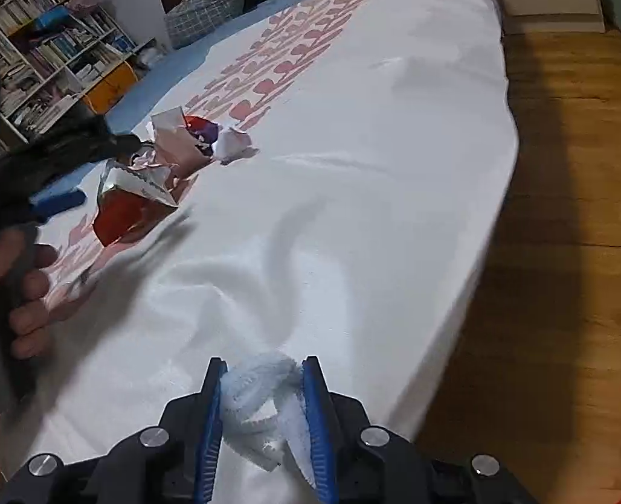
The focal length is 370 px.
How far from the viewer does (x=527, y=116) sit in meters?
0.95

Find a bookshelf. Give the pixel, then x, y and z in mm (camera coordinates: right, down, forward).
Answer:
(38, 38), at (-1901, -1633, 1815)

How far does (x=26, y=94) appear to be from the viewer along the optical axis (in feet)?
5.88

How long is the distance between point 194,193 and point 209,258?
0.12 m

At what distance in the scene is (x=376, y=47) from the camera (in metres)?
0.40

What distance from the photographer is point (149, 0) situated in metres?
2.11

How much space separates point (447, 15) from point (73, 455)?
607mm

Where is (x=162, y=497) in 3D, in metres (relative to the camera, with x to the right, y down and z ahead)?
(-0.028, 0.049, 0.057)

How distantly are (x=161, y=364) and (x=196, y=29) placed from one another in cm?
207.4

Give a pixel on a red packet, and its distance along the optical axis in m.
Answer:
[125, 216], 0.332 m

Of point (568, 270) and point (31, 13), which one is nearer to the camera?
point (568, 270)

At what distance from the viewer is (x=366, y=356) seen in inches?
6.03

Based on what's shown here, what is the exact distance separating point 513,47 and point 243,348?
1688 millimetres

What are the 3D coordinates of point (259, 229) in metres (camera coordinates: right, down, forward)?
(-0.033, -0.014, 0.237)

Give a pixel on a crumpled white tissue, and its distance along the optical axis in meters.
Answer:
[261,394], 0.111 meters

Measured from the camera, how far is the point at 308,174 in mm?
260

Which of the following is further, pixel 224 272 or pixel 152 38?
pixel 152 38

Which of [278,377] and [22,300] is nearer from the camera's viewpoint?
[278,377]

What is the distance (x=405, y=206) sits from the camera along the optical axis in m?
0.20

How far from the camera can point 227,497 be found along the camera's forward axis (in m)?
0.12

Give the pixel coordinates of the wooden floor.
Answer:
(594, 226)
